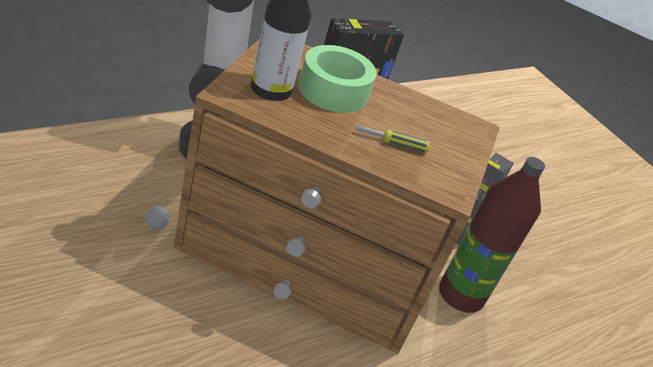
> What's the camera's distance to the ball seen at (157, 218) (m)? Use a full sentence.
Relative to the camera, the ball seen at (157, 218) sits at a depth of 1.173 m.
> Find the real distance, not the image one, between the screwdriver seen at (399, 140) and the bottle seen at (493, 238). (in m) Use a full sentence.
As the crow flies, the screwdriver seen at (399, 140) to the bottle seen at (493, 238) is 0.253 m.
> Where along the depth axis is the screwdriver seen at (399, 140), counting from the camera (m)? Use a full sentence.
Measured from the camera, the screwdriver seen at (399, 140) is 0.995 m away.
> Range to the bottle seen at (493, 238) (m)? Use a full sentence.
The distance from the camera to the bottle seen at (493, 238) is 1.118 m.
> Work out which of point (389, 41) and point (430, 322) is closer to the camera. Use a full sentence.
Measured from the camera, the closer of point (389, 41) and point (430, 322) is point (430, 322).
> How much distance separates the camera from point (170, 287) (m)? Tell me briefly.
Measured from the camera, point (170, 287) is 1.114 m away.
